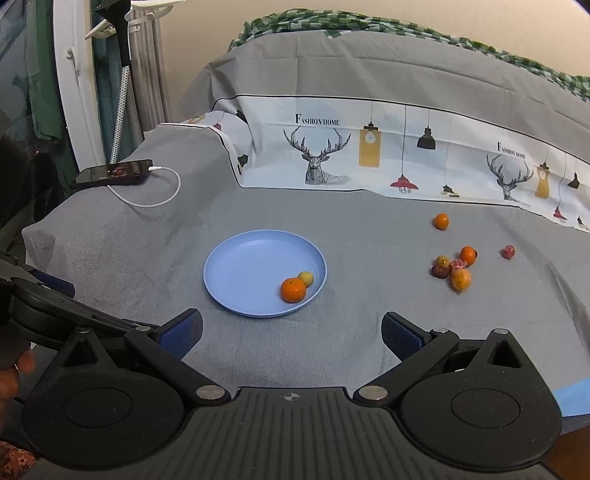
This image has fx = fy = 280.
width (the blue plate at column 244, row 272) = 200 millimetres.
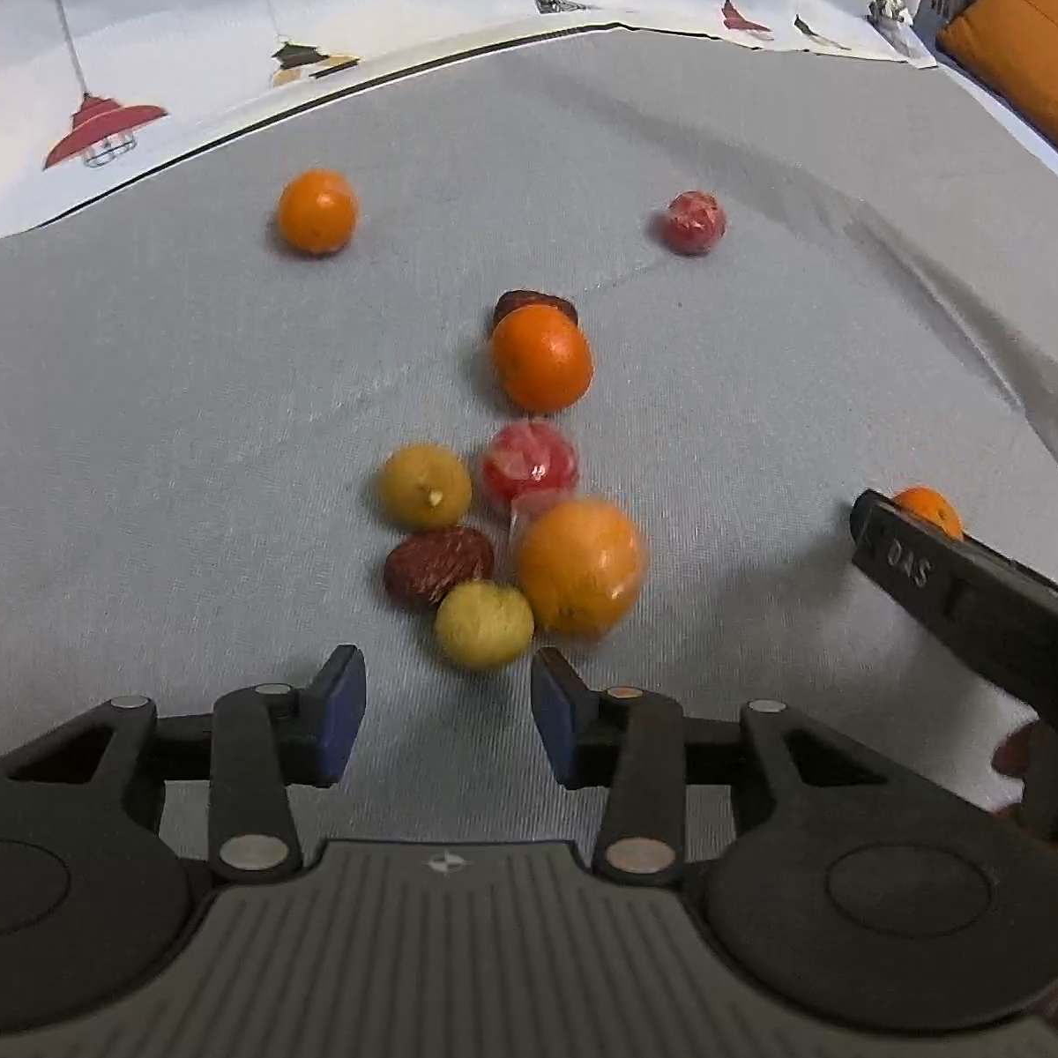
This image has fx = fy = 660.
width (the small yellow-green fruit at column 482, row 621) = 28 millimetres.
